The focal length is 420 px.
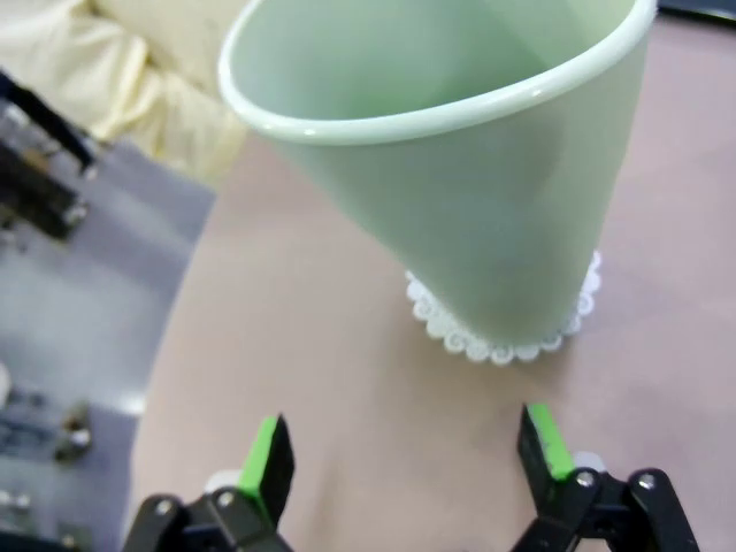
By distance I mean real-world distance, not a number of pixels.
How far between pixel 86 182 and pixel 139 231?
1.058 metres

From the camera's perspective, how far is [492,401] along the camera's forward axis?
0.179 m

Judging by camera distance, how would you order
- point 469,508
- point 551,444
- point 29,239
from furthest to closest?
point 29,239 → point 469,508 → point 551,444

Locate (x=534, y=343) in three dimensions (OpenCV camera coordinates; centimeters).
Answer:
(7.3, 2.7, 17.5)

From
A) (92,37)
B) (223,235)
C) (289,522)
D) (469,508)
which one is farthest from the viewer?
(92,37)

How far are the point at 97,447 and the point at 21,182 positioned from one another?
1352 millimetres

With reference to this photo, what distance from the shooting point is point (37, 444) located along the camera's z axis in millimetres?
1392

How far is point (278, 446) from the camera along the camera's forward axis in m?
0.122

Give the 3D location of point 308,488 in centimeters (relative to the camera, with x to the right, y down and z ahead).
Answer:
(-3.1, 10.5, 19.6)

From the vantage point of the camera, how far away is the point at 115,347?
1605mm

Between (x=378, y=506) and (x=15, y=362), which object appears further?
(x=15, y=362)

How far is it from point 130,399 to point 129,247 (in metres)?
0.758

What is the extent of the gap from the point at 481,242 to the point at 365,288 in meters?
0.135

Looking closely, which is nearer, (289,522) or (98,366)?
(289,522)

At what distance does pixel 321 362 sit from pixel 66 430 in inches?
79.58

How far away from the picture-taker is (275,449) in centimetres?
11.9

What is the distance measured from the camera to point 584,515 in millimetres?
78

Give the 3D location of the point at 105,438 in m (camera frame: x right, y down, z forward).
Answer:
(-1.131, 0.665, 1.458)

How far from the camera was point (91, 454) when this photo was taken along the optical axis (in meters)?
1.468

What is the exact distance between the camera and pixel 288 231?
0.262 meters

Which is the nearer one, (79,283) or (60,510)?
(60,510)

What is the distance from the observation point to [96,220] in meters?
2.089

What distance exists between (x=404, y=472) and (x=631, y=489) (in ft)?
0.392
